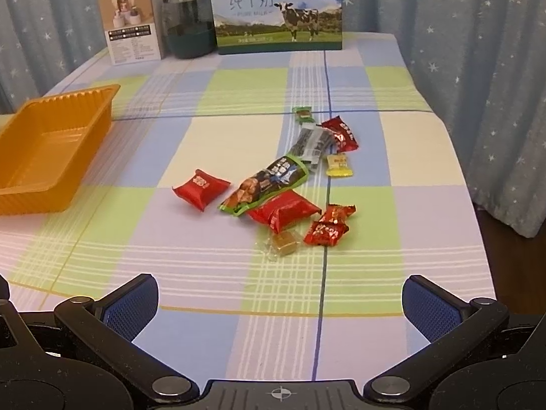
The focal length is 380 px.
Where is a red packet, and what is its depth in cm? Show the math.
Pixel: (202, 188)
Endpoints: (192, 176), (213, 200)
Size in pixels = sqrt((213 - 192)^2 + (200 - 176)^2) = 32 px
Real size ≈ 3.6 cm
Depth = focal length * real size / size in pixels = 380 * 3.6 / 32 = 42.8 cm
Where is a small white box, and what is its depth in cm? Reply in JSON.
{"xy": [132, 22], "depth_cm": 74.0}
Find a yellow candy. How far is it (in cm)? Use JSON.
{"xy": [339, 165], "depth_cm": 45.1}
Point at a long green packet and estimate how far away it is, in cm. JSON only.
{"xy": [267, 183], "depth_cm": 42.3}
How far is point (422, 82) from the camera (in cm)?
98.3
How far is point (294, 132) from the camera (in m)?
0.531
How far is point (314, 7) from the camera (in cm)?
70.0
